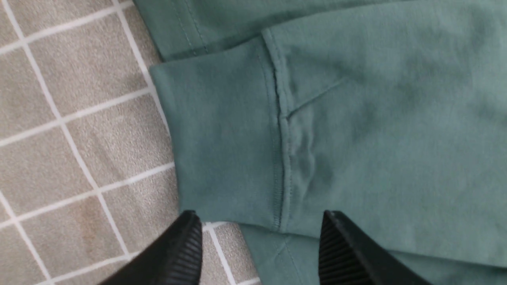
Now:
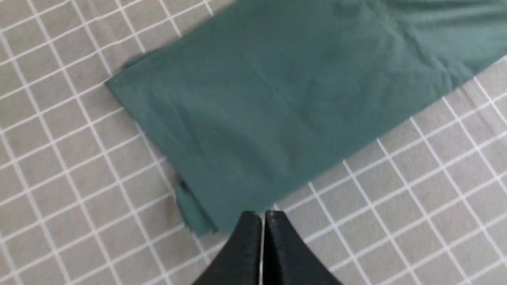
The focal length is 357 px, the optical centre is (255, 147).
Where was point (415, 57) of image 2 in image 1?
out of view
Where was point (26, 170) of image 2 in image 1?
out of view
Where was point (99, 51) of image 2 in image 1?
out of view
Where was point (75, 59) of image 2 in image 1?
out of view
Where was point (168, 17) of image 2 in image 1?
out of view
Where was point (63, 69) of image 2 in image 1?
out of view
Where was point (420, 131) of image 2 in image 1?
out of view
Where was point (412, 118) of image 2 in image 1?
out of view
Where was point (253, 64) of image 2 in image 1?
out of view
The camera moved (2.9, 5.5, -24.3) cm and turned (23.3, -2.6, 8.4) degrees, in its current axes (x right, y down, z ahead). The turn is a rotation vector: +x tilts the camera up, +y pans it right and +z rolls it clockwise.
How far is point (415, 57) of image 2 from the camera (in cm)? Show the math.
Match in image 1: out of view, so can't triangulate
Estimated depth ≈ 39.3 cm
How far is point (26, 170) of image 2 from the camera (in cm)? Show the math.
Match in image 1: out of view, so can't triangulate
Estimated depth ≈ 41.5 cm
